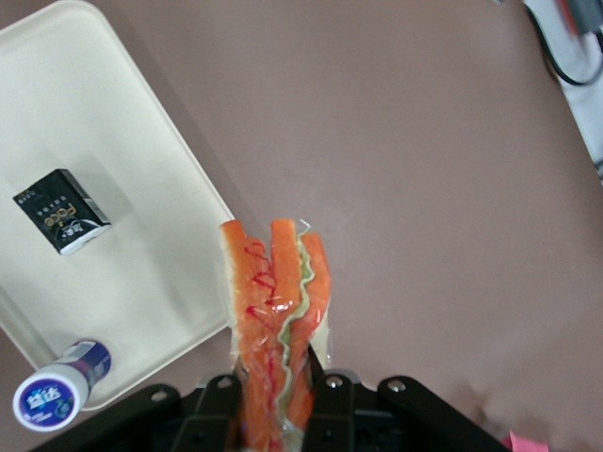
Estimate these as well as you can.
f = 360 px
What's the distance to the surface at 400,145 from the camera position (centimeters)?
Estimated at 44.4 centimeters.
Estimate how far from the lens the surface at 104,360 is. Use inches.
Somewhere near 15.5 inches.
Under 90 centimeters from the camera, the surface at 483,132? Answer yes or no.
Yes.
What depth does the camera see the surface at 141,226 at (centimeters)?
The depth is 40.2 centimeters.
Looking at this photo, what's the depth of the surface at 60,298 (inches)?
Maybe 15.5 inches.
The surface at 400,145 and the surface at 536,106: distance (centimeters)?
It comes to 19.4 centimeters.
